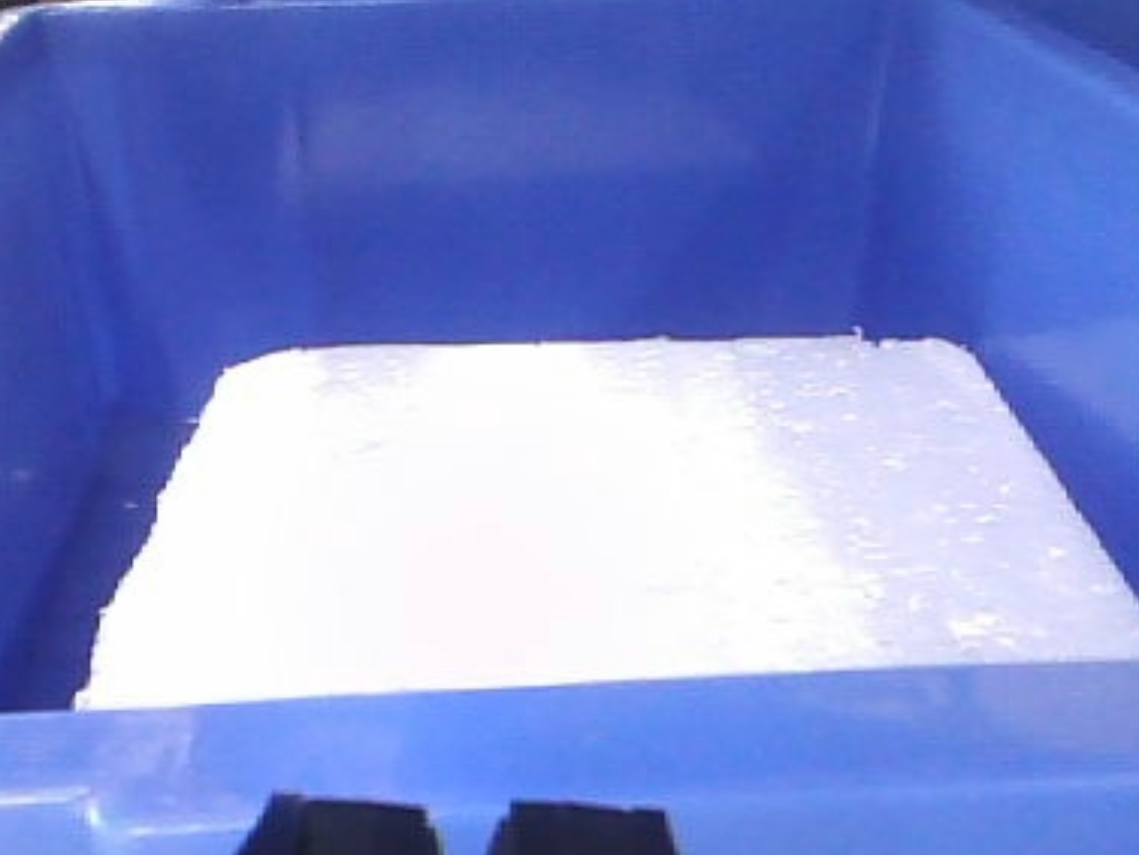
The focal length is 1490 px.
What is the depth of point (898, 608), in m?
0.35
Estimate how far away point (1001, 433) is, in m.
0.42
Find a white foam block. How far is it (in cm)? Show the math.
Position in the image: (620, 509)
Edge pixels: (150, 531), (1061, 486)
Size in pixels = √((1061 - 150)² + (531 - 486)²) = 912 px
Actual size ≈ 24.1 cm
Distance from the camera = focal length · actual size / size in pixels = 1490 · 24.1 / 912 = 39.4 cm
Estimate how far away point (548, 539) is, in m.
0.39
